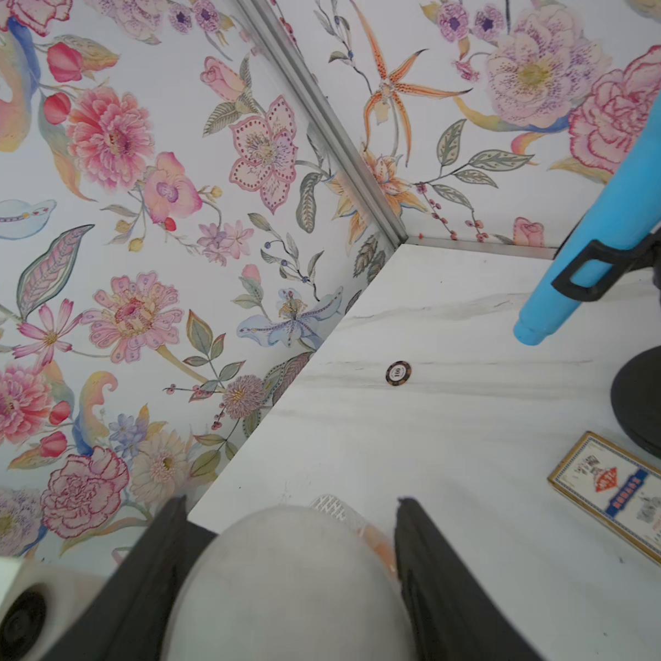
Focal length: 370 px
The sideways correction needed to align the end effector with the whitish round cap at (289,572) is 0.1 cm to the left.
Distance from the fingertips to the card box at (634,503): 35.3 cm.
